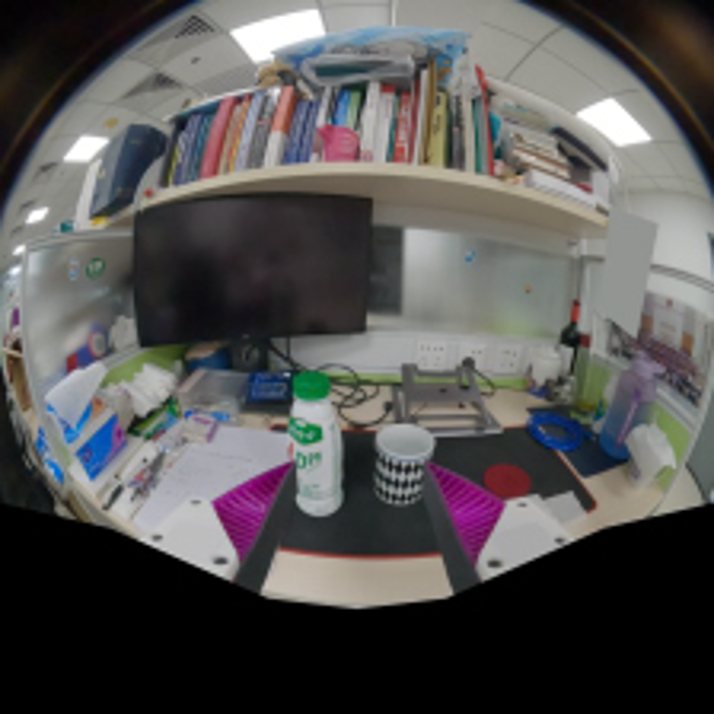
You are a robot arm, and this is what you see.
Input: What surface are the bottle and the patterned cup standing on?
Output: They are standing on a dark mat with a red edge, laid on a light-coloured desk.
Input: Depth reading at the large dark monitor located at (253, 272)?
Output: Approximately 55 cm
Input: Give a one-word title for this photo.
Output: Workspace
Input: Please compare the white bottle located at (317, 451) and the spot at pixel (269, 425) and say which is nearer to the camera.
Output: The white bottle located at (317, 451)
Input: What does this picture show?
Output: A gripper with purple-lined fingers reaches toward a white bottle with a green cap and a black-and-white patterned cup on a cluttered desk, with a monitor and a shelf of books behind them.
